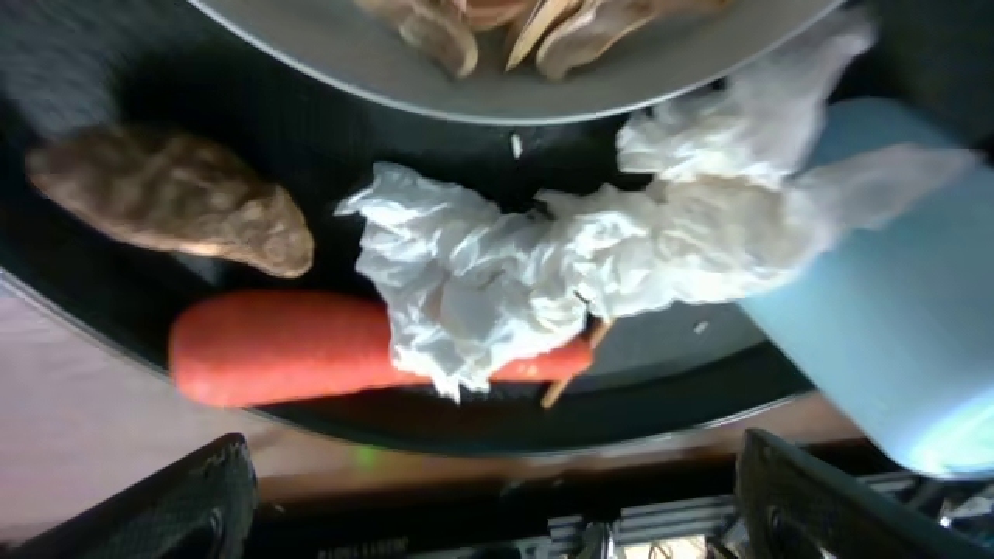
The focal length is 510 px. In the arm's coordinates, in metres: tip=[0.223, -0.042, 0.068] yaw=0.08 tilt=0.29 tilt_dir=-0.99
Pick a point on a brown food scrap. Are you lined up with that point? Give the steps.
Brown food scrap: at (173, 191)
Spot straight below the gripper: (467, 259)
Offset right in the picture ≈ -0.065 m
Offset up in the picture ≈ 0.030 m
Picture right, in the arm's axes = (cos(yaw), sin(yaw)) = (cos(0.08), sin(0.08)) = (0.997, 0.080)
Picture up, in the arm's axes = (-sin(yaw), cos(yaw)) = (-0.080, 0.997)
Move = offset right × picture right + offset up × picture up = -0.065 × (0.997, 0.080) + 0.030 × (-0.080, 0.997) = (-0.067, 0.025) m
Target = tip + move = (0.223, -0.042) + (-0.067, 0.025) = (0.156, -0.017) m
Length of the move = √((-0.067)² + 0.025²) = 0.072 m
Lined up (within 0.02 m)? 0.072 ≥ 0.02, so no
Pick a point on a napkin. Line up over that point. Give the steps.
Napkin: at (513, 270)
Spot straight below the gripper: (467, 259)
Offset right in the picture ≈ 0.013 m
Offset up in the picture ≈ -0.005 m
Picture right, in the arm's axes = (cos(yaw), sin(yaw)) = (cos(0.08), sin(0.08)) = (0.997, 0.080)
Picture up, in the arm's axes = (-sin(yaw), cos(yaw)) = (-0.080, 0.997)
Move = offset right × picture right + offset up × picture up = 0.013 × (0.997, 0.080) + (-0.005) × (-0.080, 0.997) = (0.013, -0.004) m
Target = tip + move = (0.223, -0.042) + (0.013, -0.004) = (0.236, -0.046) m
Length of the move = √(0.013² + (-0.004)²) = 0.014 m
Already lined up (within 0.02 m)? 0.014 < 0.02, so yes
